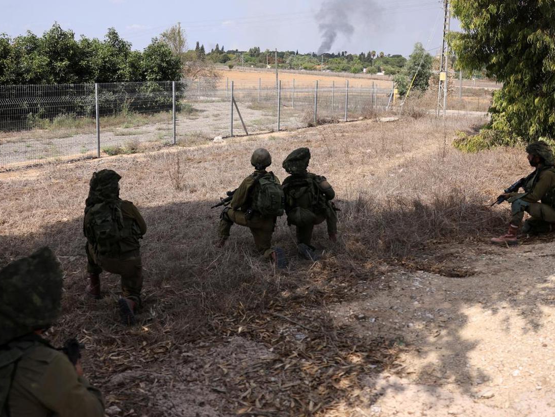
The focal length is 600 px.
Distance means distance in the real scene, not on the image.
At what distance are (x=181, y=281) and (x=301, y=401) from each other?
2139 millimetres

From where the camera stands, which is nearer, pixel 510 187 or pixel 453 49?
pixel 510 187

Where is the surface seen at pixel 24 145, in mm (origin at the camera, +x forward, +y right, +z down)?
(14570, -6404, -1592)

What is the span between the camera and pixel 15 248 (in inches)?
256

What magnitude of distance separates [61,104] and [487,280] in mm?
14301

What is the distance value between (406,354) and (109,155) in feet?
36.1

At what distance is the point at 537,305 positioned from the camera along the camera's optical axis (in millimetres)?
4885

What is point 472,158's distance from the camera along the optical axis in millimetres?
12142

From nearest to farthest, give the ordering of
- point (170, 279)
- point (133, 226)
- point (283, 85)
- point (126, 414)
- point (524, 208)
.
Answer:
point (126, 414) < point (133, 226) < point (170, 279) < point (524, 208) < point (283, 85)

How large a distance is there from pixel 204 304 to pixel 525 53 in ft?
35.9

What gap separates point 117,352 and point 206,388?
828 mm

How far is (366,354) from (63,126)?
13892mm

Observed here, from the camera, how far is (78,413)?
2034 millimetres

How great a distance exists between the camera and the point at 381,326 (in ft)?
15.7

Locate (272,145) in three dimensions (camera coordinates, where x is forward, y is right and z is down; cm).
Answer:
(1551, -14, -163)

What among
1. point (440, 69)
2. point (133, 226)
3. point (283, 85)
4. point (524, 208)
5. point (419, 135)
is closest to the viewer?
point (133, 226)

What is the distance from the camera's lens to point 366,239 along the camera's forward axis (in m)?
6.68

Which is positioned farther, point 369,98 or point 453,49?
point 369,98

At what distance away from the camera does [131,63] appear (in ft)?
73.9

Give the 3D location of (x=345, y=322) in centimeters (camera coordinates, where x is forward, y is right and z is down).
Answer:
(482, 53, 90)

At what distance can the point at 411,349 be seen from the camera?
442 cm

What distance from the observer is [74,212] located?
320 inches
